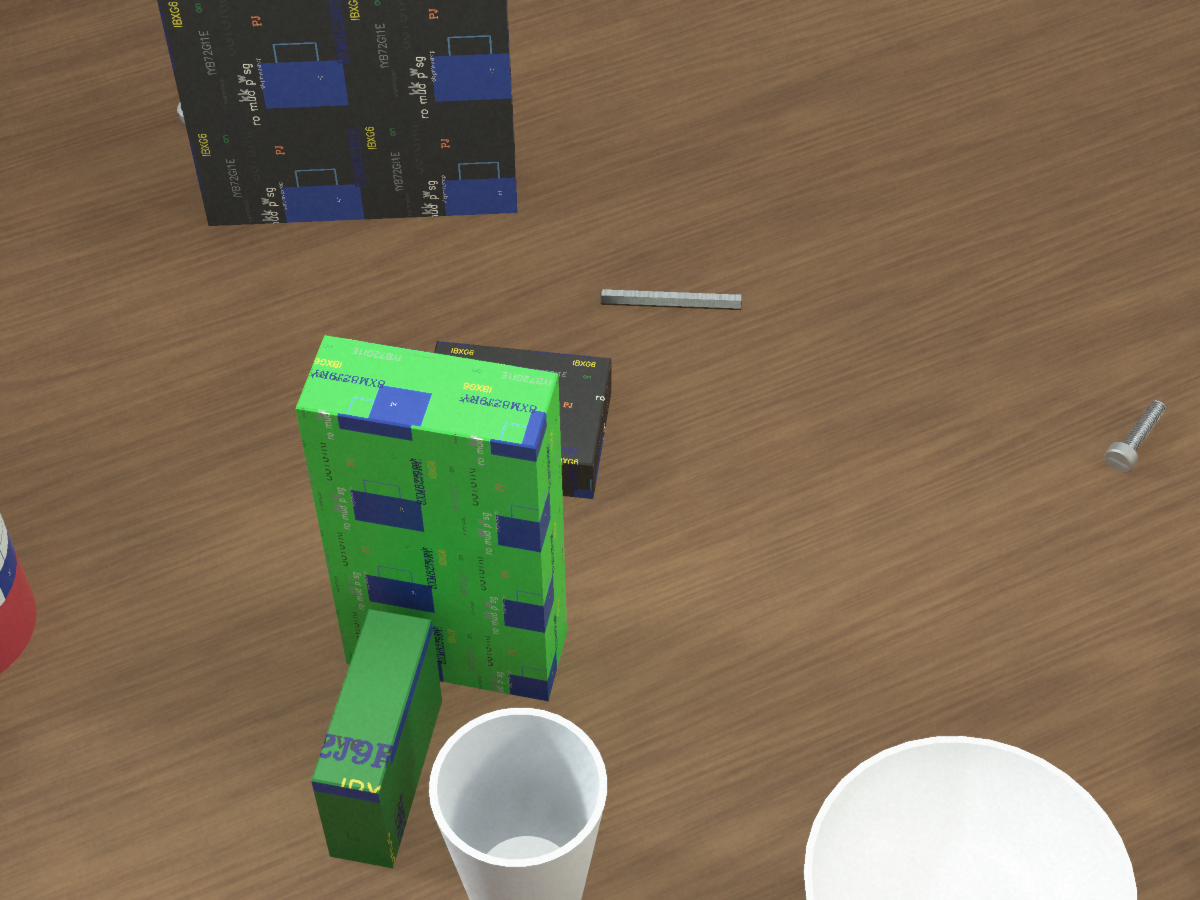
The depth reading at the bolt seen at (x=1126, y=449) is 97.7 centimetres.
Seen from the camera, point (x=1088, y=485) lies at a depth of 98.2 centimetres.
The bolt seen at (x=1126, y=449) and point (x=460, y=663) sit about 34.4 centimetres from each other.
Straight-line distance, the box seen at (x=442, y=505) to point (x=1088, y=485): 35.3 centimetres.
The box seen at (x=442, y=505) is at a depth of 80.3 centimetres.
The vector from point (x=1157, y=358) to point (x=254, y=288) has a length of 47.5 centimetres.
